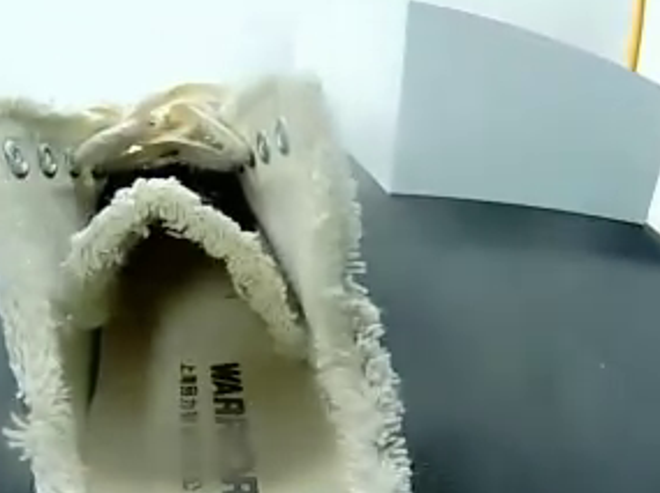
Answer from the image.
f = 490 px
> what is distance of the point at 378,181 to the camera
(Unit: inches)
It's about 14.6 inches away.
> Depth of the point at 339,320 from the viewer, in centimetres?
It's 9.5 centimetres away.
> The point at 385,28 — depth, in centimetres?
The depth is 33.6 centimetres.
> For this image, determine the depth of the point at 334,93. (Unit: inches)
18.7 inches.
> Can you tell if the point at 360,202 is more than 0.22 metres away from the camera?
Yes.
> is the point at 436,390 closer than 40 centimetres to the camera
Yes.
